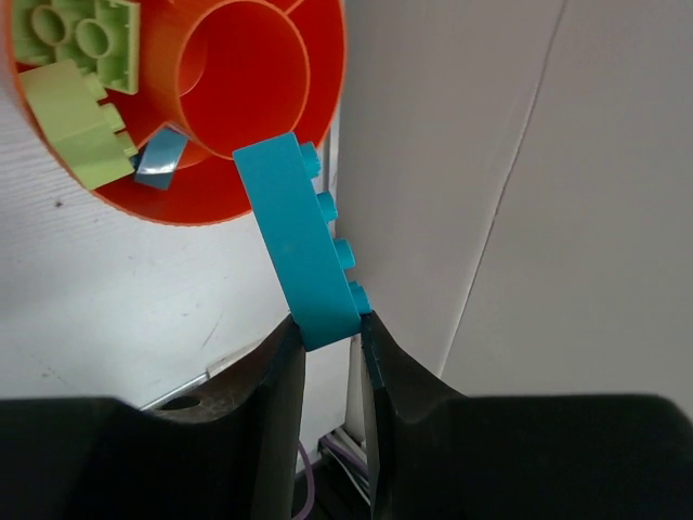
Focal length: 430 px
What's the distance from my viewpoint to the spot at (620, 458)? 31 mm.
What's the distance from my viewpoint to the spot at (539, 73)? 284 mm.
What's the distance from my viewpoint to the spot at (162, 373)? 381 mm.
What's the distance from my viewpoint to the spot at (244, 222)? 359 mm.
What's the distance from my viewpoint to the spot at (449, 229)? 391 mm.
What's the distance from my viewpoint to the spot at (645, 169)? 263 mm.
